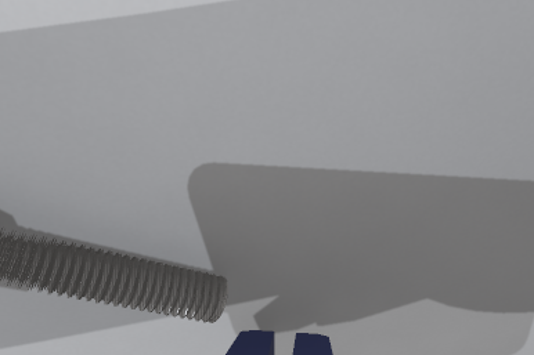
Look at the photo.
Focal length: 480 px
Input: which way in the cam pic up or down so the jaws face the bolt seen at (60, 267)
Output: Up.
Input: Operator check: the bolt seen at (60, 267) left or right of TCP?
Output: Left.
